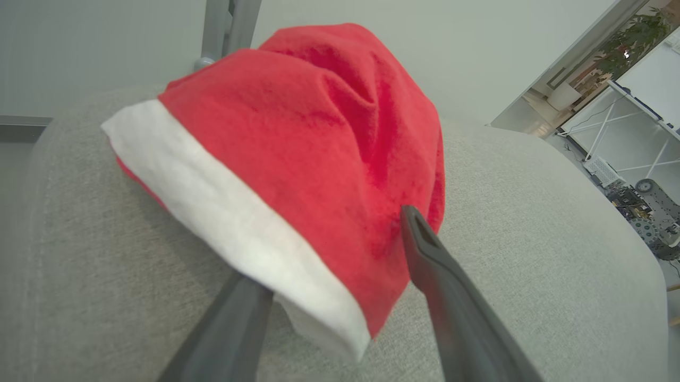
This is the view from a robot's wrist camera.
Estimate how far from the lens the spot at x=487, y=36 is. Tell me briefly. The spot at x=487, y=36 has a depth from the camera of 66.4 centimeters.
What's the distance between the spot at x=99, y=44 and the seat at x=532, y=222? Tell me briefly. Straight-line distance, the spot at x=99, y=44 to the seat at x=532, y=222: 66.1 centimeters.
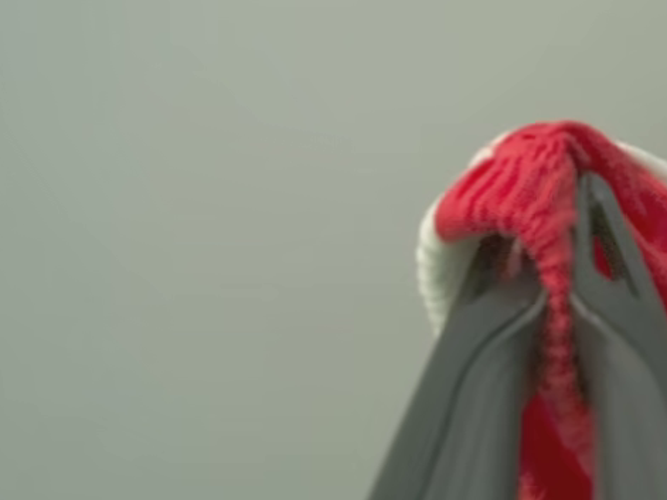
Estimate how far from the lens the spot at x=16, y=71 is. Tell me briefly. The spot at x=16, y=71 has a depth from the camera of 44.8 centimeters.
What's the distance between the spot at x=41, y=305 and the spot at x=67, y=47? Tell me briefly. Straight-line distance, the spot at x=41, y=305 to the spot at x=67, y=47: 15.6 centimeters.
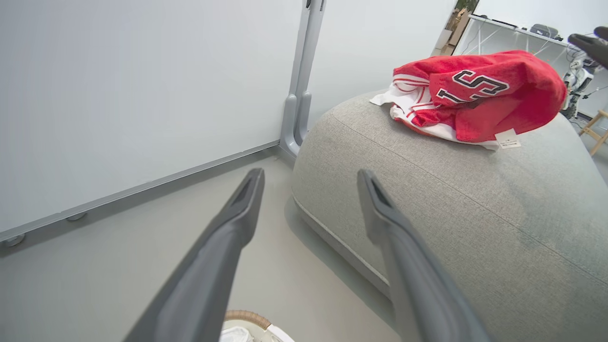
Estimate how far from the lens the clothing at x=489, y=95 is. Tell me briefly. The clothing at x=489, y=95 has a depth from the camera of 31.6 centimeters.
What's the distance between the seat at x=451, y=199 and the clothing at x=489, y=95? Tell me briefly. Straight-line distance, the seat at x=451, y=199 to the clothing at x=489, y=95: 15.6 centimeters.
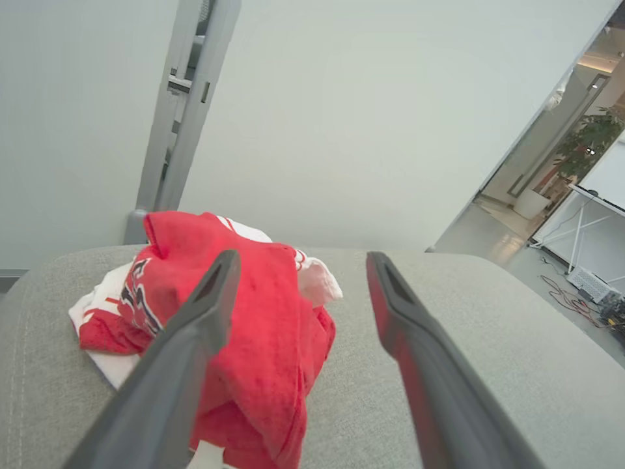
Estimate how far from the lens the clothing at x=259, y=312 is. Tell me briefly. The clothing at x=259, y=312 has a depth from the camera of 14.6 centimeters.
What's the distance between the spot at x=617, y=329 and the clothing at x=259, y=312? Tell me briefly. Straight-line distance, the spot at x=617, y=329 to the clothing at x=259, y=312: 314.3 centimeters.
